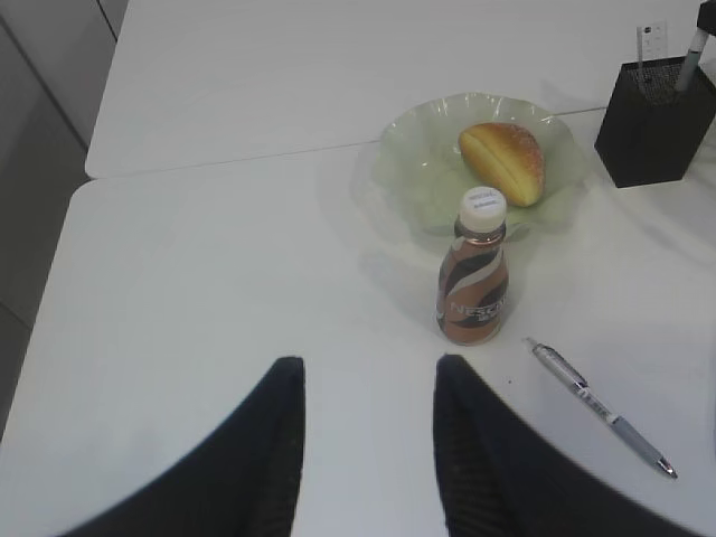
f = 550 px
> Camera distance of the point at (644,427)?
0.437 meters.
> Camera distance of the point at (620,95)?
0.566 meters.
> Camera distance of the point at (473,226)?
0.387 meters.
> Camera distance of the point at (373,56)?
0.787 meters.
> Camera distance of the point at (270,418)?
0.090 meters.
> Camera distance of the point at (189,251)?
0.594 meters.
> How far from the camera would you say the point at (215,357) is?
0.511 meters.
